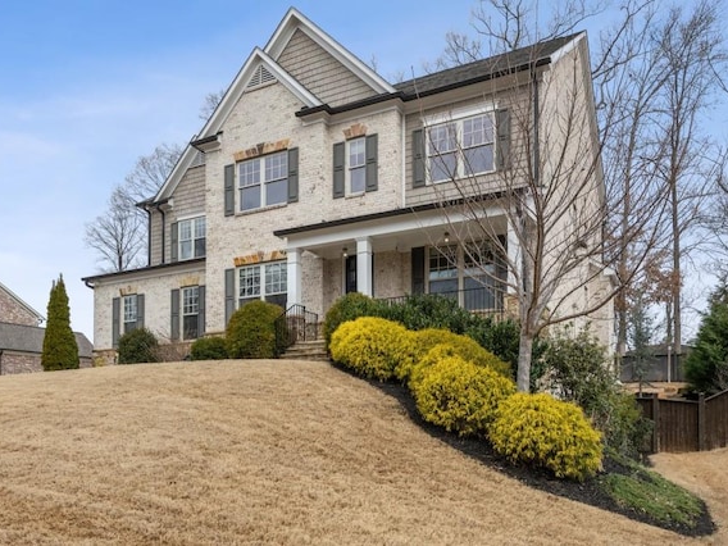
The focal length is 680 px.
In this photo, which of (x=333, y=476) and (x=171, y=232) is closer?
(x=333, y=476)

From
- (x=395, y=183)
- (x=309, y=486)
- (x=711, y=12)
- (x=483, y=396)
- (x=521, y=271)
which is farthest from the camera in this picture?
(x=711, y=12)

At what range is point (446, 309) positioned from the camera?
1313 cm

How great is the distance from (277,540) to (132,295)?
18.7 m

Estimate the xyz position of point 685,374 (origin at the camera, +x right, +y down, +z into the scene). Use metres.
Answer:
(8.92, 2.83, 18.81)

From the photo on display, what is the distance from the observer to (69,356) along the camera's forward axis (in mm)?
18969

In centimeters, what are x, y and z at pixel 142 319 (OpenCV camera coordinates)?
(-727, 154, 2222)

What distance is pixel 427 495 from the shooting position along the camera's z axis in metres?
7.24

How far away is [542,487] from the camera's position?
8.32 meters

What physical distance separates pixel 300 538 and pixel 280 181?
556 inches

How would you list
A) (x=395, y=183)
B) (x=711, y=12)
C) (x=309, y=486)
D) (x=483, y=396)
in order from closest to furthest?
(x=309, y=486) → (x=483, y=396) → (x=395, y=183) → (x=711, y=12)

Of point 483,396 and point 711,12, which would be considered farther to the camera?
point 711,12

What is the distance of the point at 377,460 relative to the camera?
8055 millimetres

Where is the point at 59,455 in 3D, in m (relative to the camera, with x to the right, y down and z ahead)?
(-3.03, 1.82, 6.73)

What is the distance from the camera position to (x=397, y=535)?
5.89 m

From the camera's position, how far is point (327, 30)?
1934 cm

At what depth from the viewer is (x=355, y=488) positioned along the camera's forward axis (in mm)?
6949

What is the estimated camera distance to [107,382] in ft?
35.2

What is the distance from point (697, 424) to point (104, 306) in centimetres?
1841

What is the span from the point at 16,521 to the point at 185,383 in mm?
5395

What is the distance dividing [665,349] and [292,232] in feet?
75.4

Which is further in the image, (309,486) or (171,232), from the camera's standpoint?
(171,232)

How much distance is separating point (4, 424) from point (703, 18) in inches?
871
